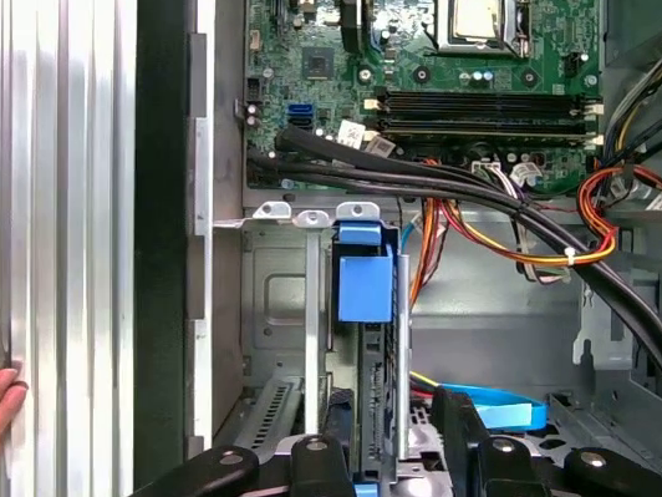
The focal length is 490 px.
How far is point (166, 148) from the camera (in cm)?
17.8
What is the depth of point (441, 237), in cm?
35.3
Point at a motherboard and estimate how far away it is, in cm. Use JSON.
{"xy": [417, 35], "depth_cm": 33.6}
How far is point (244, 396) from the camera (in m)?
0.34
